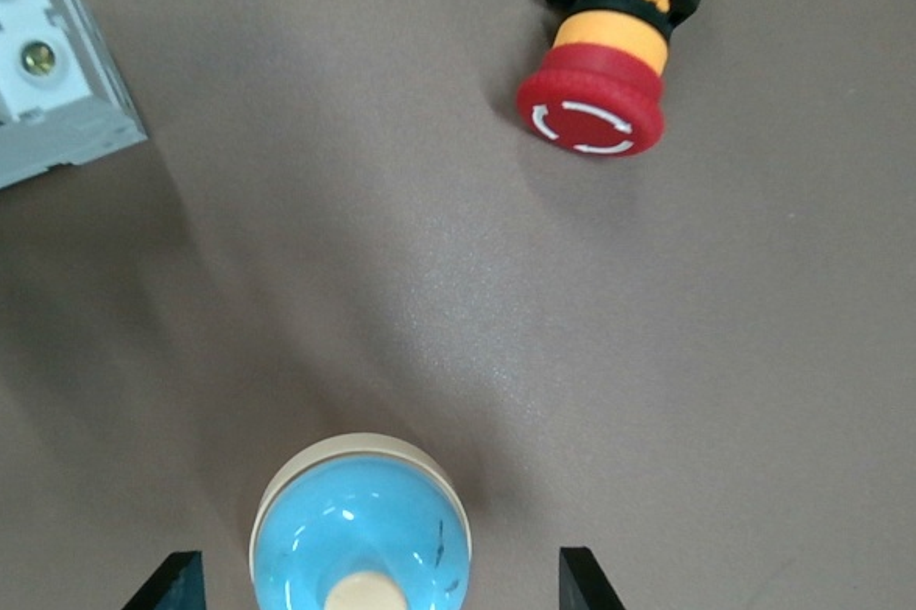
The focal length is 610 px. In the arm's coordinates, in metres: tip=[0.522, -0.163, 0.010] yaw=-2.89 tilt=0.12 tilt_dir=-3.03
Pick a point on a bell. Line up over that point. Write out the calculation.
Bell: pixel (362, 578)
Going straight down, the gripper lands at: (381, 560)
Offset right in the image ≈ -0.006 m
Offset up in the image ≈ 0.006 m, ignoring height (the point only appears below the landing spot because of the viewpoint)
Image right, in the arm's axes = (cos(yaw), sin(yaw)) = (cos(-2.89), sin(-2.89)) = (-0.969, -0.249)
Image up, in the arm's axes = (-sin(yaw), cos(yaw)) = (0.249, -0.969)
Move = offset right * image right + offset up * image up = -0.006 * (-0.969, -0.249) + 0.006 * (0.249, -0.969) = (0.007, -0.004) m
Goal = tip + move = (0.522, -0.163) + (0.007, -0.004) = (0.529, -0.167) m
Distance to move = sqrt(0.007^2 + (-0.004)^2) = 0.008 m
Lined up before the move (within 0.02 m)? 0.008 < 0.02, so yes
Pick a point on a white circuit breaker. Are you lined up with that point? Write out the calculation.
White circuit breaker: pixel (11, 91)
Going straight down, the gripper lands at: (381, 560)
Offset right in the image ≈ -0.072 m
Offset up in the image ≈ 0.115 m
Image right, in the arm's axes = (cos(yaw), sin(yaw)) = (cos(-2.89), sin(-2.89)) = (-0.969, -0.249)
Image up, in the arm's axes = (-sin(yaw), cos(yaw)) = (0.249, -0.969)
Move = offset right * image right + offset up * image up = -0.072 * (-0.969, -0.249) + 0.115 * (0.249, -0.969) = (0.098, -0.094) m
Goal = tip + move = (0.522, -0.163) + (0.098, -0.094) = (0.620, -0.257) m
Distance to move = sqrt(0.098^2 + (-0.094)^2) = 0.136 m
Lined up (within 0.02 m)? 0.136 >= 0.02, so no
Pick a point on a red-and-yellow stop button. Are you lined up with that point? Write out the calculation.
Red-and-yellow stop button: pixel (598, 100)
Going straight down, the gripper lands at: (381, 560)
Offset right in the image ≈ 0.053 m
Offset up in the image ≈ 0.118 m
Image right, in the arm's axes = (cos(yaw), sin(yaw)) = (cos(-2.89), sin(-2.89)) = (-0.969, -0.249)
Image up, in the arm's axes = (-sin(yaw), cos(yaw)) = (0.249, -0.969)
Move = offset right * image right + offset up * image up = 0.053 * (-0.969, -0.249) + 0.118 * (0.249, -0.969) = (-0.022, -0.128) m
Goal = tip + move = (0.522, -0.163) + (-0.022, -0.128) = (0.500, -0.291) m
Distance to move = sqrt((-0.022)^2 + (-0.128)^2) = 0.130 m
Lined up (within 0.02 m)? 0.130 >= 0.02, so no
